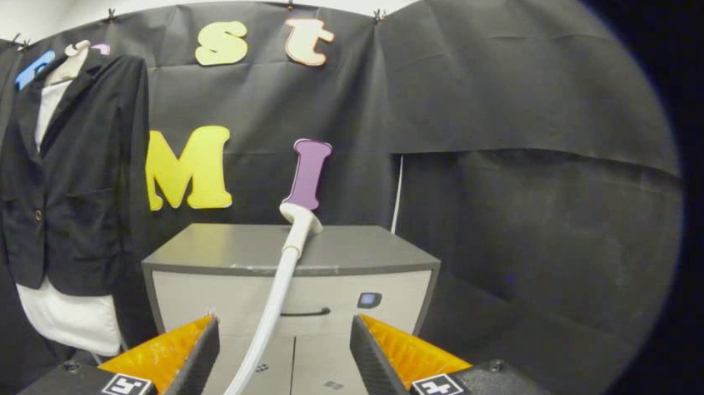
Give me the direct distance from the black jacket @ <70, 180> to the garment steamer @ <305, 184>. 73 centimetres.
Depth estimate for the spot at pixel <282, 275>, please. 37 centimetres.
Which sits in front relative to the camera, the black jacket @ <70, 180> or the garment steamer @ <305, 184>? The black jacket.
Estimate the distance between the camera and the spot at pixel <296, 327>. 41 centimetres.
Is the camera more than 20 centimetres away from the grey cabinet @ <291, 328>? Yes.
